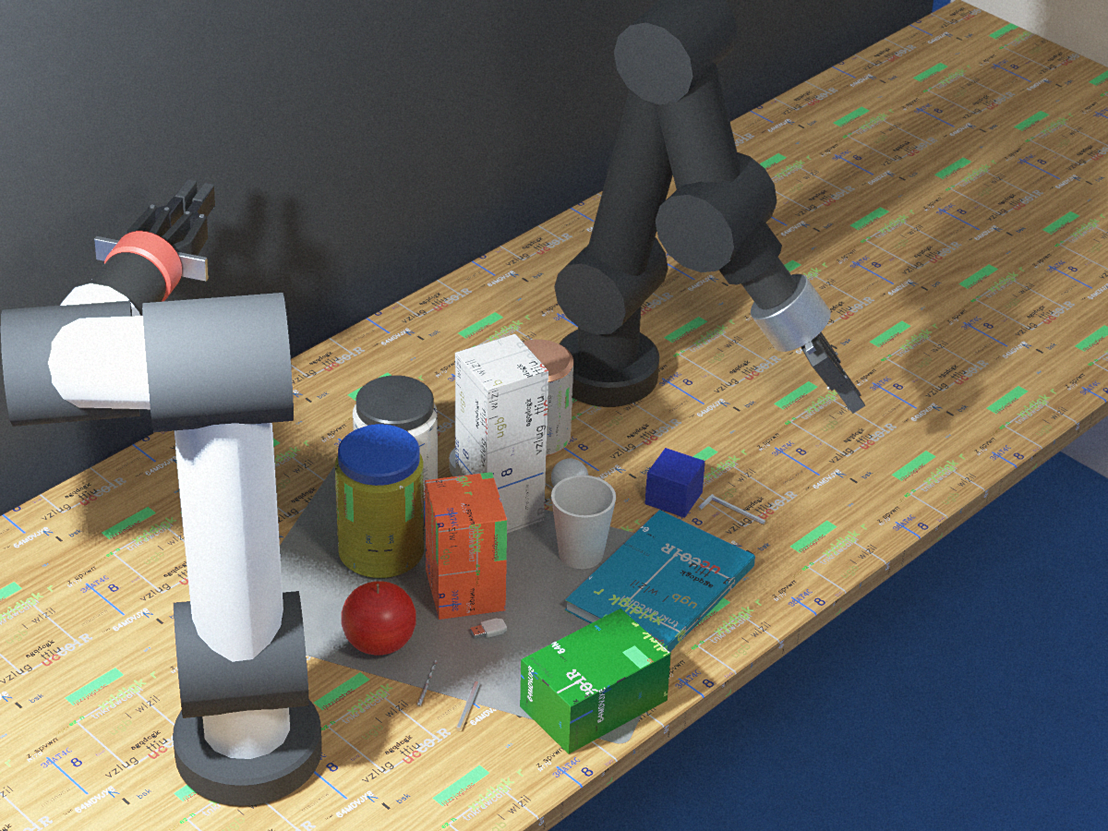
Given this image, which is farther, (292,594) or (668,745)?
(668,745)

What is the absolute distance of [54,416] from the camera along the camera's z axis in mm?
2136

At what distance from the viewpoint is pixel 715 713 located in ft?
10.556

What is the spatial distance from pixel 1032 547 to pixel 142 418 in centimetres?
142.7

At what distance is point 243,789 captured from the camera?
218.6 cm

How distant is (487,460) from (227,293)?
1.417ft

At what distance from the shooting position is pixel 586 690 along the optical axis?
2.239 m

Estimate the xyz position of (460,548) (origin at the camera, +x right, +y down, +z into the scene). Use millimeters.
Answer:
(-92, 130, 2347)

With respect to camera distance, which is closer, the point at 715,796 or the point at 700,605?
the point at 700,605

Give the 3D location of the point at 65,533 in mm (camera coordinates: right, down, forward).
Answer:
(-507, 122, 2489)

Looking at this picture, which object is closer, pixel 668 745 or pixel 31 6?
pixel 31 6

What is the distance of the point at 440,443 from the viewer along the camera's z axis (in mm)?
2618

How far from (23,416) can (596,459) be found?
2.304 ft

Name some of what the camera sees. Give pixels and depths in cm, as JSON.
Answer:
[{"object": "cup", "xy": [583, 519], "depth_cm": 241.0}]

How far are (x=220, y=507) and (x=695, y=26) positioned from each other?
723mm

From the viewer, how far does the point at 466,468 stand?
97.76 inches

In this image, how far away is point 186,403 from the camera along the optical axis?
1.909 meters

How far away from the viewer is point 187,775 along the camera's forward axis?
7.237 ft
